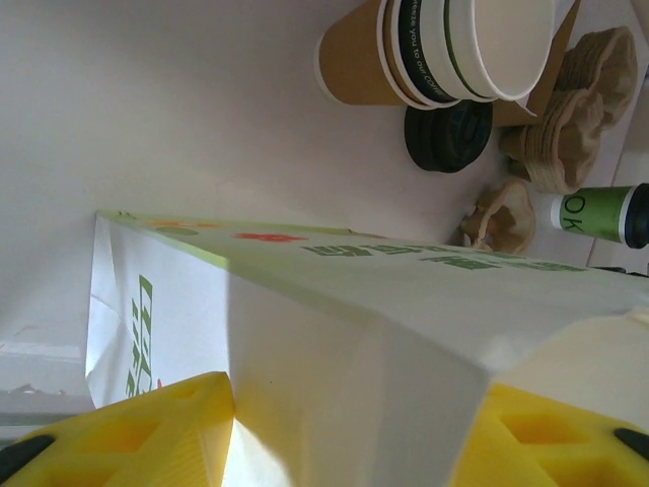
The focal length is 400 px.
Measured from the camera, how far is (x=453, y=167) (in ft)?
1.30

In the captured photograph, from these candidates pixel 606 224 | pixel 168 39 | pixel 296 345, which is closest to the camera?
pixel 296 345

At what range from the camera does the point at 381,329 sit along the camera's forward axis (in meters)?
0.07

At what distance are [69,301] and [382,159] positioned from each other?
28.0 cm

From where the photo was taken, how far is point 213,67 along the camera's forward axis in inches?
10.82

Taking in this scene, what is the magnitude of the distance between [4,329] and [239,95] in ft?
0.68

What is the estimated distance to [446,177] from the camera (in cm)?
44.2

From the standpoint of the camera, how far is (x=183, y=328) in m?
0.13

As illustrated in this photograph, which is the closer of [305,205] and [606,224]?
[305,205]

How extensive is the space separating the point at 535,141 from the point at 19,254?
477 millimetres

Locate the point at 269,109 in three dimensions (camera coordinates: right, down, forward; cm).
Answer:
(-4.3, -10.2, 30.5)

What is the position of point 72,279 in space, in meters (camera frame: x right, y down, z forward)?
(-0.157, 0.023, 0.245)

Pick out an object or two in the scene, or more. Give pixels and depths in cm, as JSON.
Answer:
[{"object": "takeout coffee", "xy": [598, 213], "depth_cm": 54.6}]

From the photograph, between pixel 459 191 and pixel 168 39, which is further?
pixel 459 191

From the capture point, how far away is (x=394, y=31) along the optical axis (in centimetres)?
23.3

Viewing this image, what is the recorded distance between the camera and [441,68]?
22.6cm

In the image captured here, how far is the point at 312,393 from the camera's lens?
0.253 feet
